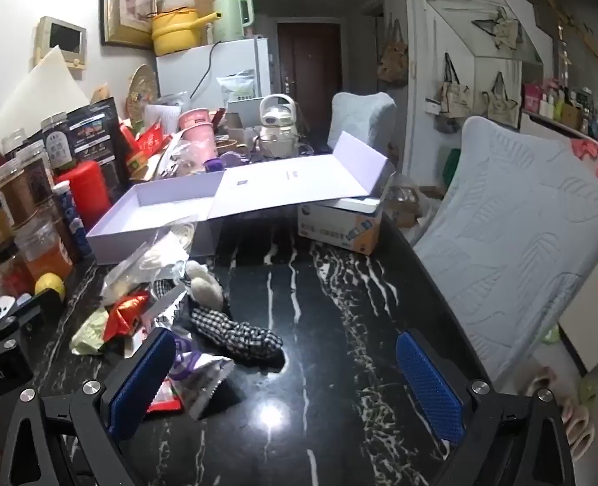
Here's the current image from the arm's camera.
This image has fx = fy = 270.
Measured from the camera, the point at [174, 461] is 0.144 m away.
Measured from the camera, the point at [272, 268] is 0.355 m away.
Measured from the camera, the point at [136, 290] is 0.281 m away.
